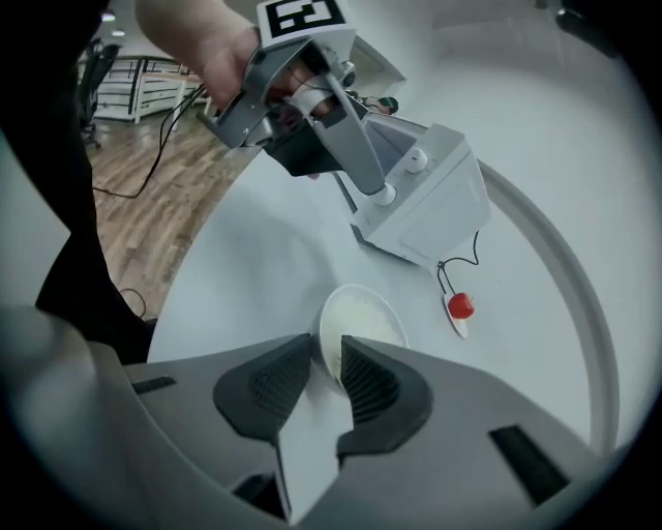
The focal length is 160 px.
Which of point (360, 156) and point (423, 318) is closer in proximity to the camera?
point (360, 156)

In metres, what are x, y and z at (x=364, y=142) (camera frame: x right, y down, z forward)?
(0.028, -0.093, 0.102)

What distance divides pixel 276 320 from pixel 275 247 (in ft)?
0.286

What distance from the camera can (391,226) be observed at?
267 mm

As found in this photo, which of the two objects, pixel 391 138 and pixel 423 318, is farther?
pixel 391 138

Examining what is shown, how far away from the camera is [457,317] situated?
1.236 feet

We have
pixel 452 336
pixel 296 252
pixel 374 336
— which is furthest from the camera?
pixel 452 336

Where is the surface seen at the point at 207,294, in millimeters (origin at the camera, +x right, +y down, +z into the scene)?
(-100, 27, 109)

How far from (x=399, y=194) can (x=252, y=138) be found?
0.737 feet

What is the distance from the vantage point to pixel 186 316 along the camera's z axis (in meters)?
0.090

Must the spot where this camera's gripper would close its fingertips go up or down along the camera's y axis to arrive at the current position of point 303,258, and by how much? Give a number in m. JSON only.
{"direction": "up", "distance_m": 0.058}

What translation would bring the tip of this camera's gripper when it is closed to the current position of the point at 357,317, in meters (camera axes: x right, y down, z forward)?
(0.035, 0.000, 0.037)

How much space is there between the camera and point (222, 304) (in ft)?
0.371

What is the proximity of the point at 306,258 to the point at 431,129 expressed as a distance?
11.70 inches

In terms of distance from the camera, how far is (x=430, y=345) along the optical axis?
24.9 centimetres

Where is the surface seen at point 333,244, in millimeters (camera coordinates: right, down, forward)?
(8, -28, 257)

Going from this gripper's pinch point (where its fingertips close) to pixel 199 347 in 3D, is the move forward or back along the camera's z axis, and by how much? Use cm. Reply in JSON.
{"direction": "back", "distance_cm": 2.2}

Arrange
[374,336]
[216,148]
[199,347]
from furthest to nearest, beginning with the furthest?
[216,148] → [374,336] → [199,347]

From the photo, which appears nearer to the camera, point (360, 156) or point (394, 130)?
point (360, 156)

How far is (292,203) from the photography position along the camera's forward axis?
0.261 m

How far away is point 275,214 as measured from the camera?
218mm

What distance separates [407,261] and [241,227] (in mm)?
412

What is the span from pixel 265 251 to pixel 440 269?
74.6cm

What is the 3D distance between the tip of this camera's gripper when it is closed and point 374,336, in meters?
0.067

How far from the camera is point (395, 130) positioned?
307mm

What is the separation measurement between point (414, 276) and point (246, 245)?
1.291 feet

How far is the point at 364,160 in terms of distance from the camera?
11.4 centimetres
